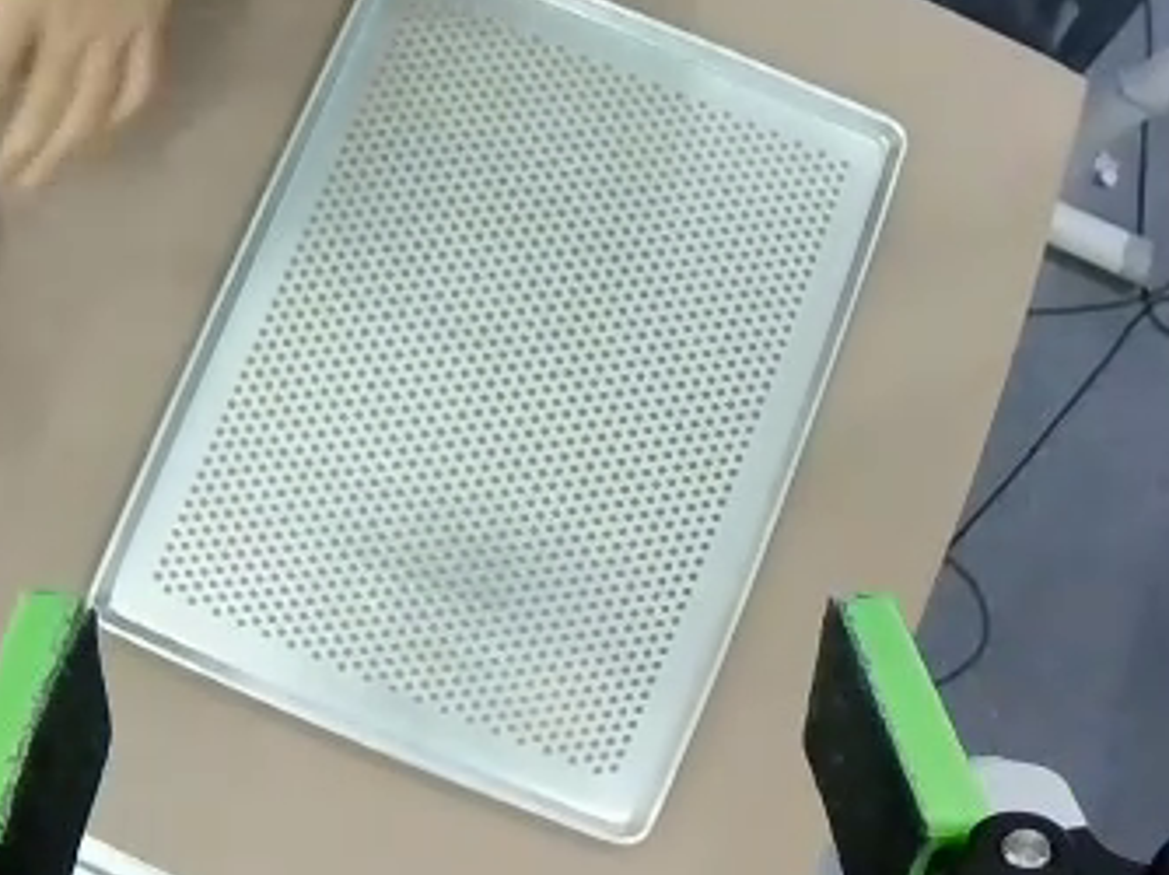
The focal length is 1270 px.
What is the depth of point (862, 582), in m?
0.626
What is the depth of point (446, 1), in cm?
68.1
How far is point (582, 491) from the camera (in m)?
0.633
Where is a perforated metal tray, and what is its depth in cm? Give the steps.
Location: (470, 467)
Endpoints: (360, 739), (654, 24)
Span in the image = √((654 − 360)² + (739 − 24)²) = 773 px
True span ≈ 40.7 cm
Distance from the camera = focal length × true span / span in the image = 1270 × 40.7 / 773 = 66.9 cm
